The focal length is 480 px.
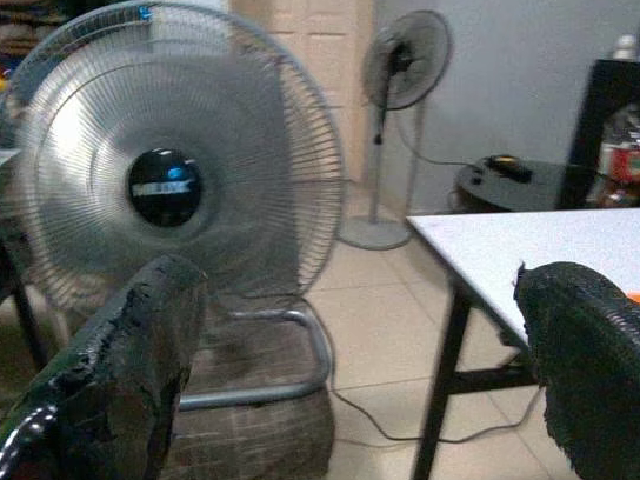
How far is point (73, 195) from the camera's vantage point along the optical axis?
52.1 centimetres

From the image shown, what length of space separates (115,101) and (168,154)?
7.6 cm

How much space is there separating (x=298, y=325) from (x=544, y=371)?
78.9 cm

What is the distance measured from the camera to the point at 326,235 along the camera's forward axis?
614 millimetres

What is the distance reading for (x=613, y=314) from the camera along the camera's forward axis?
0.07m

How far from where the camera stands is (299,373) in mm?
749

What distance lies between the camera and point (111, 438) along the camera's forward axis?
0.213ft

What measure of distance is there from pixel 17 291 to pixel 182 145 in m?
0.81

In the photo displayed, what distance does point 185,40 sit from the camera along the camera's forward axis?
1.705 ft

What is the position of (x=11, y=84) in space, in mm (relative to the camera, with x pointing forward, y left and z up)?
(495, 315, 159)

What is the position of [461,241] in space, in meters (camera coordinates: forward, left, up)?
(0.554, -0.166, -0.002)

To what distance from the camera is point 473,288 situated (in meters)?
0.46

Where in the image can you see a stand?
(406,80)

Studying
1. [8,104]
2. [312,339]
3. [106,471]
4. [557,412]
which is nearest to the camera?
[106,471]

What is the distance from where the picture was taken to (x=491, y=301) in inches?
17.09

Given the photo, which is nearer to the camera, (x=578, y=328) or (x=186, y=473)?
(x=578, y=328)

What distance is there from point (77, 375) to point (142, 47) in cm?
53.2

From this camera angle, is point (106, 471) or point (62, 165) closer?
point (106, 471)
